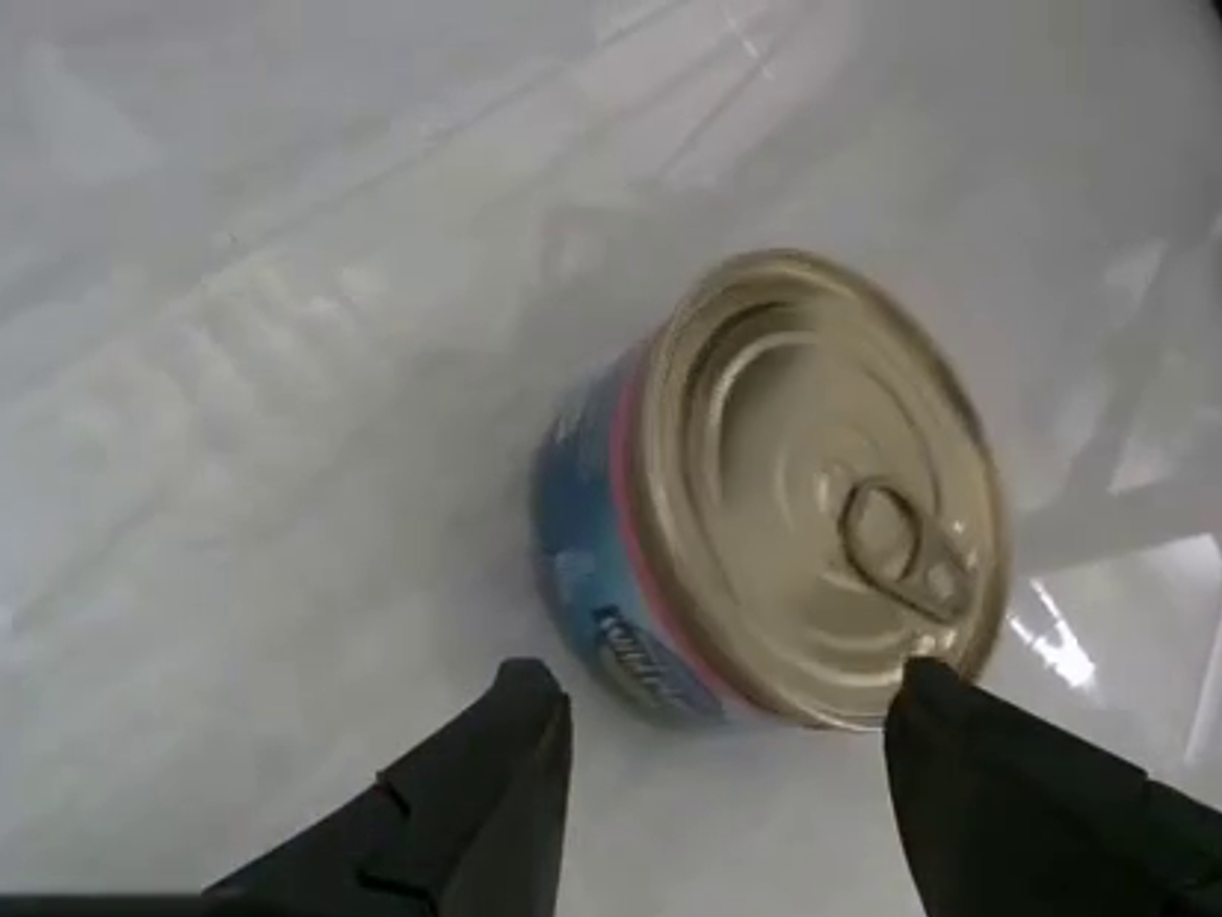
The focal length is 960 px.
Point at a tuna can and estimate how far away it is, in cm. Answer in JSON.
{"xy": [776, 528], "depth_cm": 15.9}
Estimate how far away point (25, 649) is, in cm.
13.0
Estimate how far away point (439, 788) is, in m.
0.073
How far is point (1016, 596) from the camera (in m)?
0.262
